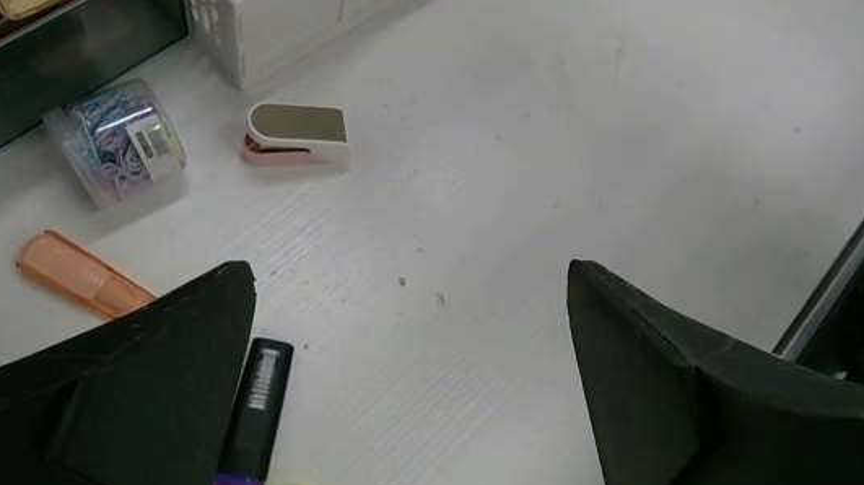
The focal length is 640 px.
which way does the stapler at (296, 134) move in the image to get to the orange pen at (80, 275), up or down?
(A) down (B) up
A
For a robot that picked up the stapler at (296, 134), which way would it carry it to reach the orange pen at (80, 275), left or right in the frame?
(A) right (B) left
B
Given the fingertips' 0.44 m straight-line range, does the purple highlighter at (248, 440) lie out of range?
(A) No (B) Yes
A
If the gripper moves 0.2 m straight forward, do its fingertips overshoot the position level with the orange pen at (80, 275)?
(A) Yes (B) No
A
